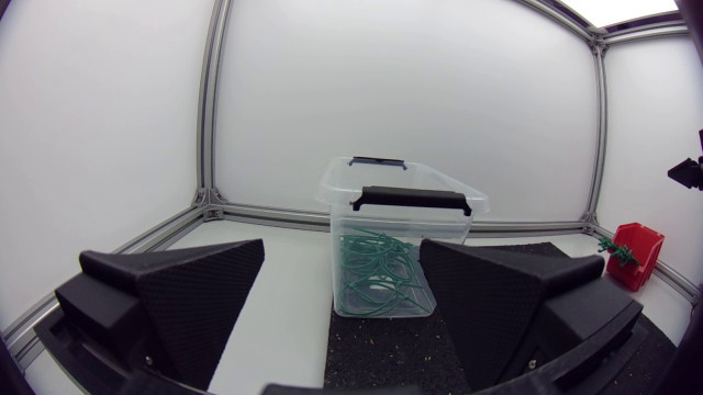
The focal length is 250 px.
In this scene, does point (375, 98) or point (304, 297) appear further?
point (375, 98)

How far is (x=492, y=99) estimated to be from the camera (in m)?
0.573

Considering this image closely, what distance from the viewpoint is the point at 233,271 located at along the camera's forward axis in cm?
7.7

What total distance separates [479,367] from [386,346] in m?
0.231

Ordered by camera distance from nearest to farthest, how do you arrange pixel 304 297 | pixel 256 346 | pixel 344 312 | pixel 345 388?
1. pixel 345 388
2. pixel 256 346
3. pixel 344 312
4. pixel 304 297

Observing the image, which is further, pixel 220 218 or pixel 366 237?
pixel 220 218

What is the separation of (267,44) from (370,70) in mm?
281

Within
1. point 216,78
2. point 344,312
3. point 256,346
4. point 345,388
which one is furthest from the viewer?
point 216,78

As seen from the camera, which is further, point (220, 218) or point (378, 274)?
point (220, 218)

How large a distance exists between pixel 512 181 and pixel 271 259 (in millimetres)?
677

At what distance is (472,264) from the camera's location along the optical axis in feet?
0.219

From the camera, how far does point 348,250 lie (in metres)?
0.258

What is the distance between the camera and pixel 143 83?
344mm

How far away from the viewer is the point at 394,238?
252 mm

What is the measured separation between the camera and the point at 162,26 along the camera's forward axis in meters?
0.346

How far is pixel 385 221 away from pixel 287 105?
45.8 cm

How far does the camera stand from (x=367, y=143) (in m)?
0.610

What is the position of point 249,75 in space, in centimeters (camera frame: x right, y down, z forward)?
(-24.0, -27.4, 58.5)

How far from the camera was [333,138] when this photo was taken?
61.0cm

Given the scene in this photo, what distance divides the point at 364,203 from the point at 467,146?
50.3 cm

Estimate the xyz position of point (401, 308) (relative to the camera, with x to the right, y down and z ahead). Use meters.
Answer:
(0.078, 0.168, 0.283)

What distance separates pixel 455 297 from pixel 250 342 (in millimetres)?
268

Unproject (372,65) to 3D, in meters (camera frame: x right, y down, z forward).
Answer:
(0.079, -0.283, 0.572)
